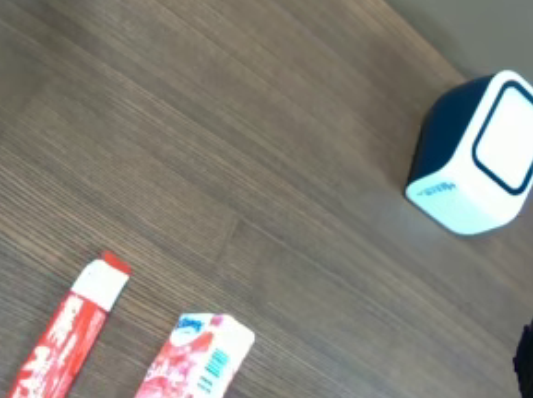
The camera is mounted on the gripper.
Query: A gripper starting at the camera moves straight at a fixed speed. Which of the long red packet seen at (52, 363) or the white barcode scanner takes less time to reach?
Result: the long red packet
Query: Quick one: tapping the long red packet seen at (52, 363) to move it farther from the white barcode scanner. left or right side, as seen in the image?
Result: right
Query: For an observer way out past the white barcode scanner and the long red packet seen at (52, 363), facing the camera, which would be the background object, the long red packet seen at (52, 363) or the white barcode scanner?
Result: the long red packet
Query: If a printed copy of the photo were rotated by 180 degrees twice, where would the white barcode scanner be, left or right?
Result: right
